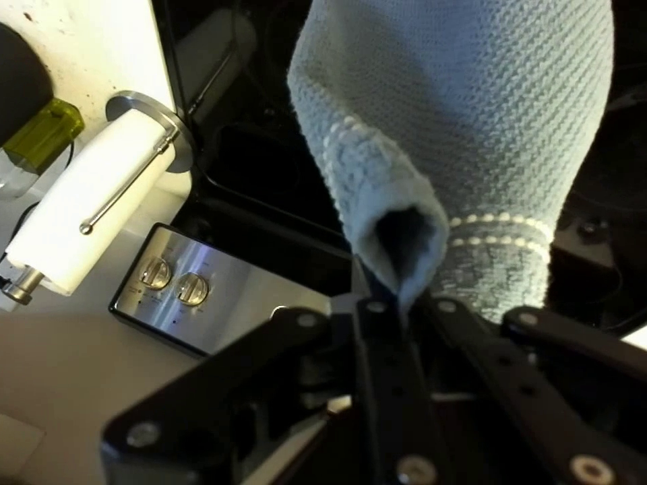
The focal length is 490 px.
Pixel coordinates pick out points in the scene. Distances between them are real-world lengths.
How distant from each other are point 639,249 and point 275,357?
679 mm

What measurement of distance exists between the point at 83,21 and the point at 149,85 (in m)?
0.117

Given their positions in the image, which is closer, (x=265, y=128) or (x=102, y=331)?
(x=265, y=128)

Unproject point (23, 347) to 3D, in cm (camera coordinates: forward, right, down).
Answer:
(79.9, -50.1, 17.5)

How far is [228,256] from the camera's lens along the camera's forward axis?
783 millimetres

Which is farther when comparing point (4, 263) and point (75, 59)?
point (4, 263)

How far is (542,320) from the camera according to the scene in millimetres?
122

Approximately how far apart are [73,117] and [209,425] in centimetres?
91.5

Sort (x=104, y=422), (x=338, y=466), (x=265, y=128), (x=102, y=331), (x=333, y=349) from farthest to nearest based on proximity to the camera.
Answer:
(x=102, y=331)
(x=104, y=422)
(x=265, y=128)
(x=333, y=349)
(x=338, y=466)

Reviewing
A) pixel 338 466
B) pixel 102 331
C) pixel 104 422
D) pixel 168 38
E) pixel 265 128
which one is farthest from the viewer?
pixel 102 331

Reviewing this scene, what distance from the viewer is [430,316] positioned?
12.7 cm

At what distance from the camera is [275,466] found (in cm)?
11.1

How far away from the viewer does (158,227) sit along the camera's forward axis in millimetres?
808

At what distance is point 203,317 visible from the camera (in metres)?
0.752

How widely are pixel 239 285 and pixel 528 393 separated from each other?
0.699 metres

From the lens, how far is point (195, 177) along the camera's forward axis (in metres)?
0.871

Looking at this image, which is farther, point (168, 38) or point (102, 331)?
point (102, 331)

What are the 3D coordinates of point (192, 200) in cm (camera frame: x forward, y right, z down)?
(90.0, -24.2, -7.8)

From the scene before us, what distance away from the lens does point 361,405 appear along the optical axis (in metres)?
0.091

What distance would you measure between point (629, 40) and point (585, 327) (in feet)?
1.359

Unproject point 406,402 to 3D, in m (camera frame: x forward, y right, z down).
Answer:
(0.086, 0.014, 0.028)

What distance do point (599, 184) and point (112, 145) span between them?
0.650 metres

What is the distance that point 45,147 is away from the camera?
32.28 inches
